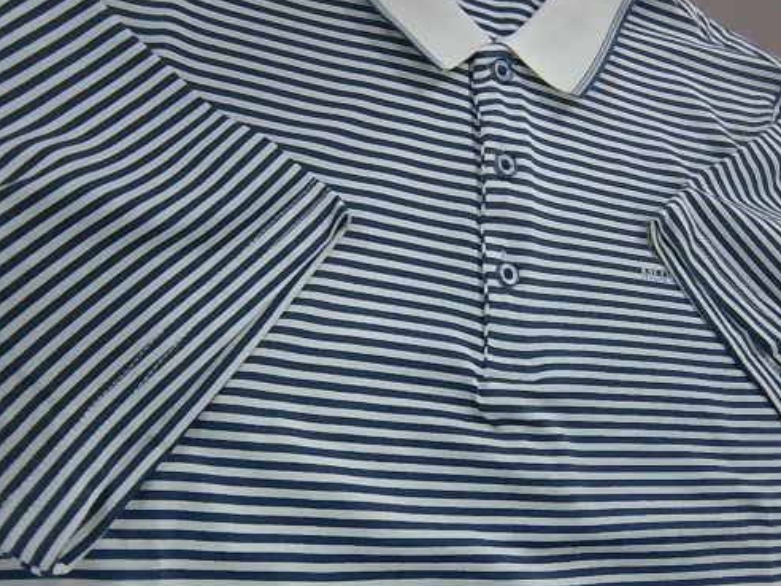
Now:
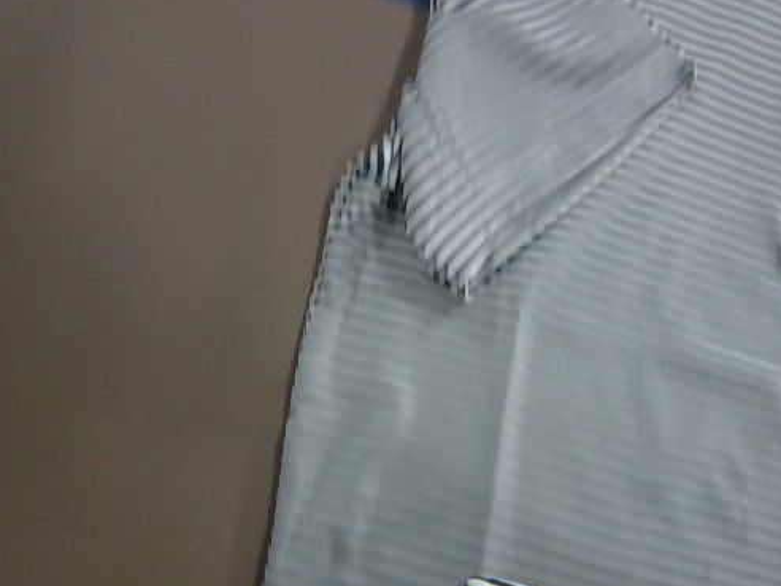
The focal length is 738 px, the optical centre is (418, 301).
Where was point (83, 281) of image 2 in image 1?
out of view
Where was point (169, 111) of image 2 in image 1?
out of view
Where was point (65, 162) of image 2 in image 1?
out of view
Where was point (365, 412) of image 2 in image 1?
out of view
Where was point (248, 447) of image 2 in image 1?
out of view
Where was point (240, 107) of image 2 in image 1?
out of view
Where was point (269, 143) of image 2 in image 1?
out of view
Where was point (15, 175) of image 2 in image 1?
out of view
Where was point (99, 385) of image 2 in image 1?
out of view
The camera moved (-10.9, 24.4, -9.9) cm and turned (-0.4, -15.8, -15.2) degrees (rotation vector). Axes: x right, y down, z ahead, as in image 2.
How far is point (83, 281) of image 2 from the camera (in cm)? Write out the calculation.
In image 1: out of view, so can't triangulate
Estimated depth ≈ 29.2 cm
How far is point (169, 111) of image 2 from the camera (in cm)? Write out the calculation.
In image 1: out of view, so can't triangulate
Estimated depth ≈ 30.8 cm
